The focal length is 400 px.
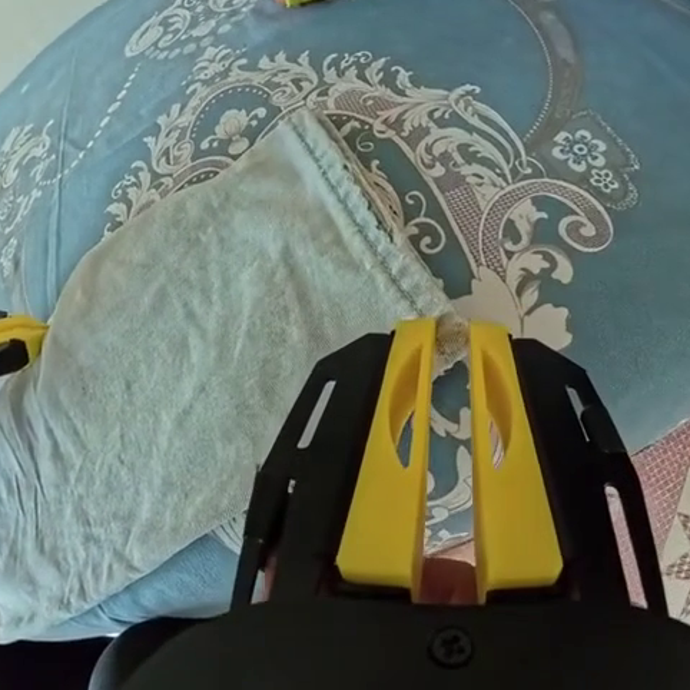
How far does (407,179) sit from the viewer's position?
0.301 metres

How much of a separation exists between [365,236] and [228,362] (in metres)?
0.133

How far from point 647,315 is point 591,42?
0.998 feet

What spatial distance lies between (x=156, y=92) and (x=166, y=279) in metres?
0.302

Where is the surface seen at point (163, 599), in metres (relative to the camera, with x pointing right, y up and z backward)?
(-0.158, -0.199, -0.278)

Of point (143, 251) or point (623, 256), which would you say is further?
point (143, 251)

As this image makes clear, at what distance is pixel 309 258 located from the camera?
0.951 ft

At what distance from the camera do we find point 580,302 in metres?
0.236

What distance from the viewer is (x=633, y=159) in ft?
0.808

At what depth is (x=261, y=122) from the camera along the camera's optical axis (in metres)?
0.363

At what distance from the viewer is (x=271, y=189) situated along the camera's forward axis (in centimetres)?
32.2

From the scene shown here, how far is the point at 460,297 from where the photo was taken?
26.4cm

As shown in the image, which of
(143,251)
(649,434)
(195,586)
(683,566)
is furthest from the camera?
(683,566)

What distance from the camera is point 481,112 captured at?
297 millimetres

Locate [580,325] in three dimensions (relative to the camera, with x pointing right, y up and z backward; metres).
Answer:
(0.155, 0.013, -0.233)

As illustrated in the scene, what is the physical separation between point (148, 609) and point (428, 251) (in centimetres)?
36.9

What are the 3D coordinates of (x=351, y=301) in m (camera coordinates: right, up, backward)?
(0.004, 0.030, -0.272)

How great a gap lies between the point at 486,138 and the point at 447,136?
0.108 ft

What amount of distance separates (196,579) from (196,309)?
0.666 ft

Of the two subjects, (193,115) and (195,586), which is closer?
(195,586)

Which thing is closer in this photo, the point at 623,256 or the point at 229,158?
the point at 623,256

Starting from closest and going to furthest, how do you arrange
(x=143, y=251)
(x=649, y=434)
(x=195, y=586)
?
(x=649, y=434)
(x=195, y=586)
(x=143, y=251)

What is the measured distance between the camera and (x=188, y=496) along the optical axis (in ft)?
0.912
